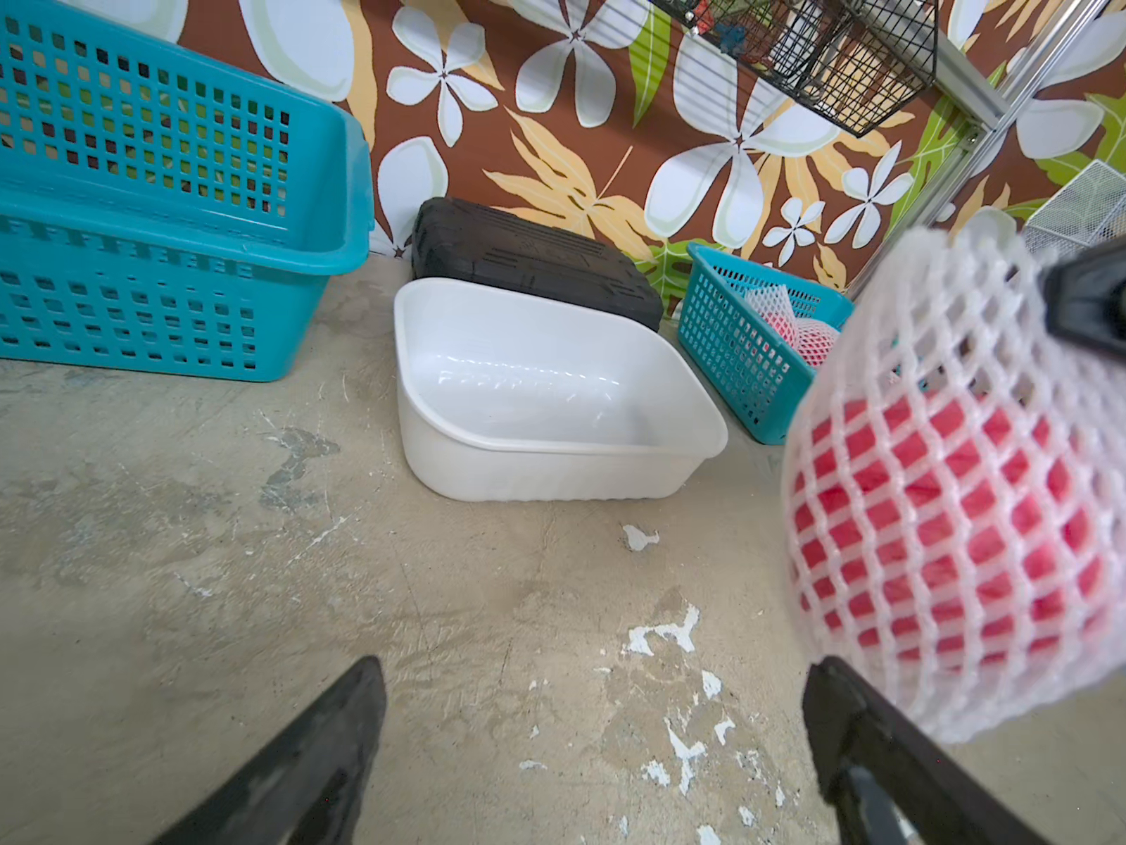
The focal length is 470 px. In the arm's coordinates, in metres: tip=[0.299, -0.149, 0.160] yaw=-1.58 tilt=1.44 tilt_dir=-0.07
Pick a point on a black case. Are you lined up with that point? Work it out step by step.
Black case: at (473, 244)
Going straight down, the gripper lands: below the image
Offset right in the image ≈ -0.087 m
Offset up in the image ≈ 0.366 m
Image right, in the arm's axes = (cos(yaw), sin(yaw)) = (cos(-1.58), sin(-1.58)) = (-0.009, -1.000)
Image up, in the arm's axes = (-sin(yaw), cos(yaw)) = (1.000, -0.009)
Move = offset right × image right + offset up × image up = -0.087 × (-0.009, -1.000) + 0.366 × (1.000, -0.009) = (0.367, 0.084) m
Goal = tip + move = (0.299, -0.149) + (0.367, 0.084) = (0.666, -0.065) m
Length of the move = √(0.367² + 0.084²) = 0.376 m
Lined up (within 0.02 m)? 0.376 ≥ 0.02, so no
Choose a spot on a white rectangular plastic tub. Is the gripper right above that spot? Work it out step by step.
White rectangular plastic tub: at (549, 403)
Going straight down, the gripper lands: below the image
Offset right in the image ≈ 0.014 m
Offset up in the image ≈ 0.289 m
Image right, in the arm's axes = (cos(yaw), sin(yaw)) = (cos(-1.58), sin(-1.58)) = (-0.009, -1.000)
Image up, in the arm's axes = (-sin(yaw), cos(yaw)) = (1.000, -0.009)
Move = offset right × image right + offset up × image up = 0.014 × (-0.009, -1.000) + 0.289 × (1.000, -0.009) = (0.289, -0.017) m
Goal = tip + move = (0.299, -0.149) + (0.289, -0.017) = (0.588, -0.166) m
Length of the move = √(0.289² + (-0.017)²) = 0.289 m
Lined up (within 0.02 m)? 0.289 ≥ 0.02, so no
